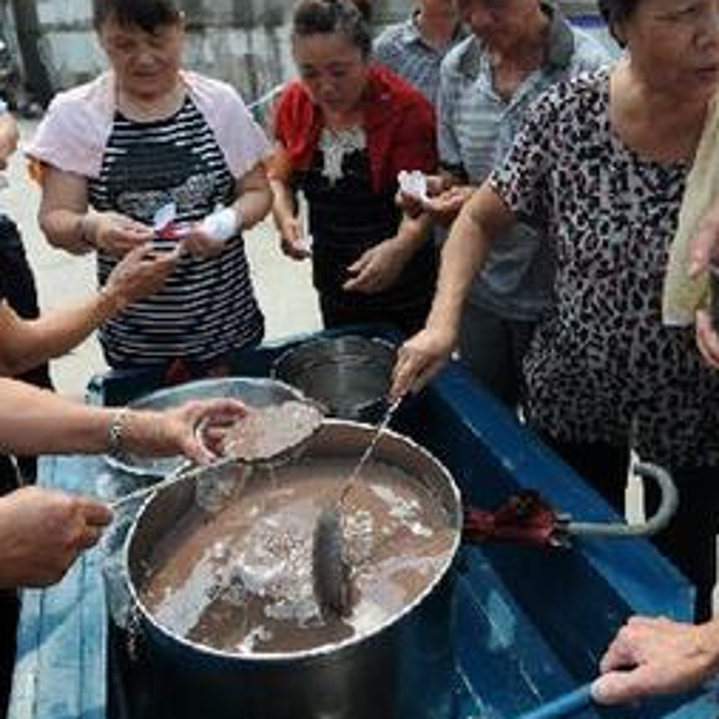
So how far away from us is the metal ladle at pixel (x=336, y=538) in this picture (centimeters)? Approx. 127.1 centimeters
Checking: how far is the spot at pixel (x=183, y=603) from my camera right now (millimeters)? Approx. 1279 millimeters
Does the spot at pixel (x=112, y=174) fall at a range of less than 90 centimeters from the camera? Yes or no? No
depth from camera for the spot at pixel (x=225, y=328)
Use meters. Approx. 2.185 meters
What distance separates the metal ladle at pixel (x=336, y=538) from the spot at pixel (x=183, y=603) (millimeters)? Approx. 220 millimeters
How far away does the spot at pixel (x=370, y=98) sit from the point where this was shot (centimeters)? Approx. 233.5 centimeters
